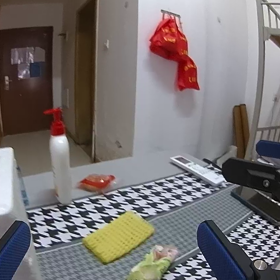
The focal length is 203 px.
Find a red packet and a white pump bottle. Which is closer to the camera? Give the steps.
Red packet: pixel (97, 181), depth ≈ 47.7 cm
White pump bottle: pixel (59, 157), depth ≈ 38.2 cm
Compare the depths: 38.2 < 47.7
Closer: white pump bottle
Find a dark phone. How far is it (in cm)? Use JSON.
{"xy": [259, 203], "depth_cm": 39.5}
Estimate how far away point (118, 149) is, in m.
1.818
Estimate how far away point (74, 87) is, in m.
2.797
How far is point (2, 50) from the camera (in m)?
2.821
